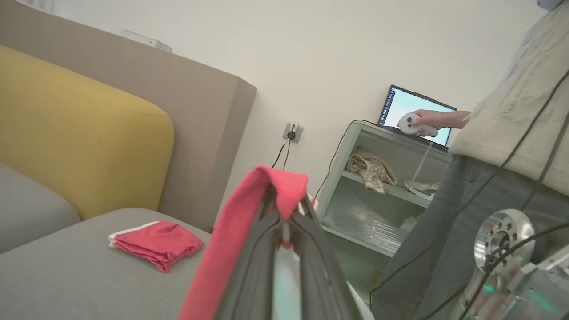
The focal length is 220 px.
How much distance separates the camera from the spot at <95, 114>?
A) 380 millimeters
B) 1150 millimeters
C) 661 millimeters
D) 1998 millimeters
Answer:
C) 661 millimeters
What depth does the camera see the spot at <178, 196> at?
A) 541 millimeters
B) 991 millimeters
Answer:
B) 991 millimeters
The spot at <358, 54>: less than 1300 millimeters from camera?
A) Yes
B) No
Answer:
A) Yes
